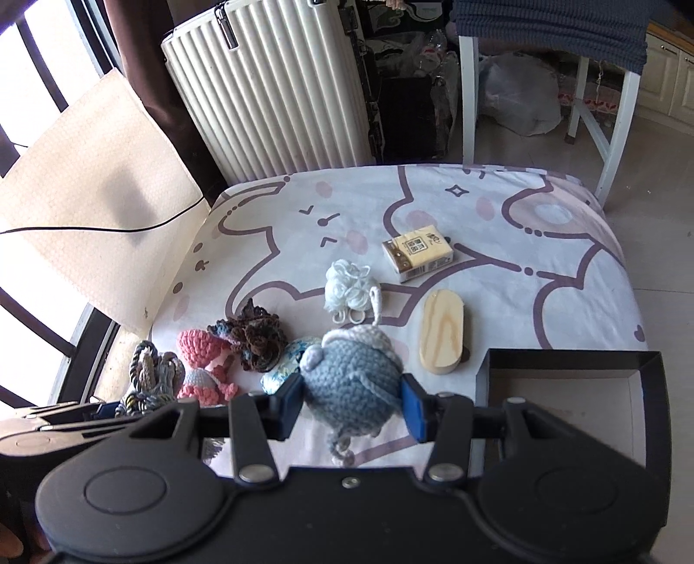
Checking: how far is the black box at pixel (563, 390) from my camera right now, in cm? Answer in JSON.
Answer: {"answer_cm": 27.9}
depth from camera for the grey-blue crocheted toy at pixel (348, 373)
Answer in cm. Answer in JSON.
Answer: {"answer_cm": 12.7}
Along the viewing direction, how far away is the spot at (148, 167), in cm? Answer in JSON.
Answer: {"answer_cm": 44.5}
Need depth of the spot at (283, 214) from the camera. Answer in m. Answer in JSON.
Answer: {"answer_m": 0.524}
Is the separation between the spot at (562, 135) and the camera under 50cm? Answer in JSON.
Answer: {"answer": false}
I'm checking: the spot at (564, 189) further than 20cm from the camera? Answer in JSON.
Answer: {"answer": true}
